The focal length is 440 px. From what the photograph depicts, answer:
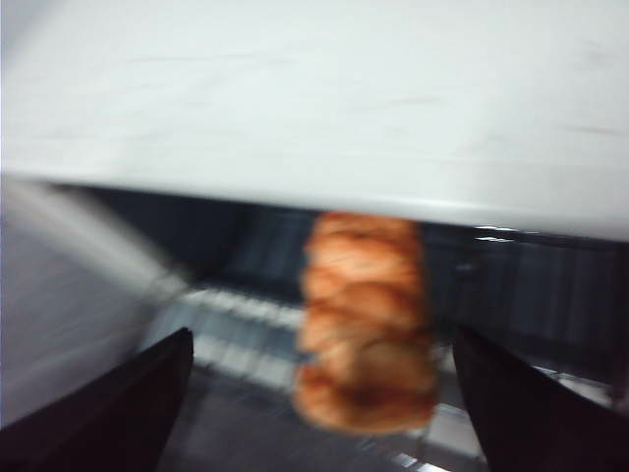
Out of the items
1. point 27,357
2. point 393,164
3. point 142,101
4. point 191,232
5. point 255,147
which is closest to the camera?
point 393,164

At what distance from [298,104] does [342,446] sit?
0.730 feet

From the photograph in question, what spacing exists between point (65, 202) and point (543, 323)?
26.9cm

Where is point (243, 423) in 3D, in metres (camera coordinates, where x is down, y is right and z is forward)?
(0.128, -0.053, 0.301)

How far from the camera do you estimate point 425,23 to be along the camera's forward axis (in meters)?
0.120

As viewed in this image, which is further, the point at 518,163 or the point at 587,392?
the point at 587,392

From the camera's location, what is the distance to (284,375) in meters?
0.308

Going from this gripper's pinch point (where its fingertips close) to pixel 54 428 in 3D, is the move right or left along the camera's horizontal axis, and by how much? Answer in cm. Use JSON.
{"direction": "left", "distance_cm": 4.6}

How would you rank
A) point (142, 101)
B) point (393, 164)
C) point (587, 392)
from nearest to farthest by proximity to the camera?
point (393, 164), point (142, 101), point (587, 392)

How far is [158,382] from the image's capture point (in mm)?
101

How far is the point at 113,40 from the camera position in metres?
0.183

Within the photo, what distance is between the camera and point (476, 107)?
0.100 meters

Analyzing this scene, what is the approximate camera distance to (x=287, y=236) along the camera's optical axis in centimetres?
34.0

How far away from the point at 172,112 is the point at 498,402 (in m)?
0.124

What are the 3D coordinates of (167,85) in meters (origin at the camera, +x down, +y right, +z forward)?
(-0.051, -0.053, 0.152)

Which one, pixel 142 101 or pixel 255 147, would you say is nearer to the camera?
pixel 255 147

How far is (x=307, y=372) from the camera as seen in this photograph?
0.557ft

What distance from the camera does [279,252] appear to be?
0.334 metres

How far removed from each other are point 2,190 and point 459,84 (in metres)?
0.232

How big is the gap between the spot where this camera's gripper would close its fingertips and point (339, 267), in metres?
0.058

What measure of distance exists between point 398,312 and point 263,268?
0.181 m

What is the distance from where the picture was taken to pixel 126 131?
5.81 inches

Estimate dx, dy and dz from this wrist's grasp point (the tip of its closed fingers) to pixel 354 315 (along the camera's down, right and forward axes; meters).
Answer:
(0.001, 0.011, 0.043)

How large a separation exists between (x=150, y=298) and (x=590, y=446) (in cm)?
37.7

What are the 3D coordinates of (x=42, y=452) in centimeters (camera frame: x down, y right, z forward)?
(3.3, -4.3, 6.8)

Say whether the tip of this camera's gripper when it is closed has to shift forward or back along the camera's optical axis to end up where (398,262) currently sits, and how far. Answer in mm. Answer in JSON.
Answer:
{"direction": "forward", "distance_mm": 49}

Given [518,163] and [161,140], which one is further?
[161,140]
